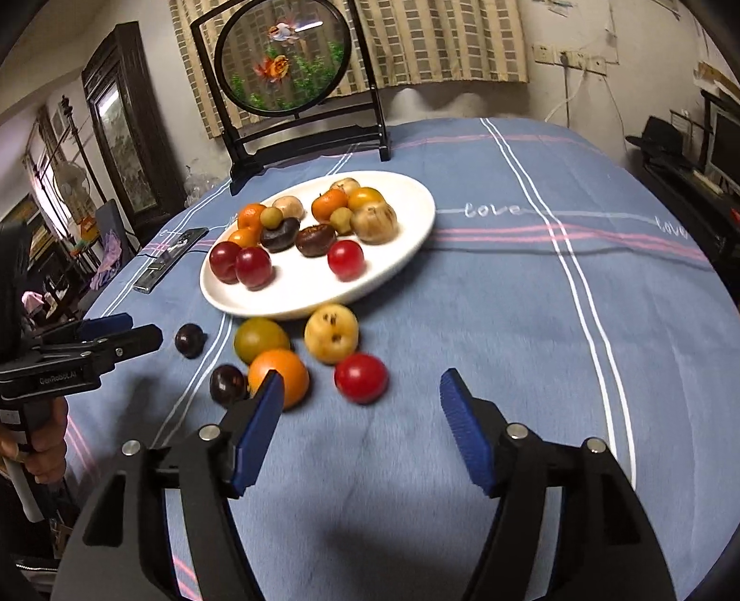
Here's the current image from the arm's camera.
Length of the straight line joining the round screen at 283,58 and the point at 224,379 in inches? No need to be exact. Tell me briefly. Roughly 23in in a straight line.
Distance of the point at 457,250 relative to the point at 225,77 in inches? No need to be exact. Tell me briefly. It comes to 24in.
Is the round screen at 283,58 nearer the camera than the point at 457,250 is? No
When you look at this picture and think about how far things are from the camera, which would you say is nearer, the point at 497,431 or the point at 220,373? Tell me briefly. That's the point at 497,431.
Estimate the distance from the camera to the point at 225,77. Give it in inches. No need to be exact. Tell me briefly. Roughly 17in from the viewpoint.
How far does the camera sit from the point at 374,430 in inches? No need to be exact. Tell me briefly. Looks like 6in.
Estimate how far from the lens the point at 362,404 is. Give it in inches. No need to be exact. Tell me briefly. About 7in.
